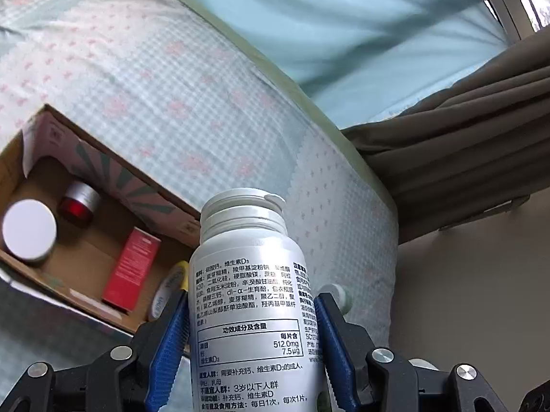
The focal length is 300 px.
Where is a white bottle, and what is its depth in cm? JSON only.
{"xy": [258, 353], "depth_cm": 8.3}
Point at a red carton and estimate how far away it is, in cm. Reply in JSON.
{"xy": [132, 273], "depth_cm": 34.1}
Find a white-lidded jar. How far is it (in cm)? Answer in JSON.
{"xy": [29, 229], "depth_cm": 25.5}
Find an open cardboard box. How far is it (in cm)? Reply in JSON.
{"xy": [8, 180], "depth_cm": 25.3}
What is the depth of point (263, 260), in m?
0.101
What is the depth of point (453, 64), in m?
0.673
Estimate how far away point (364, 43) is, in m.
0.739
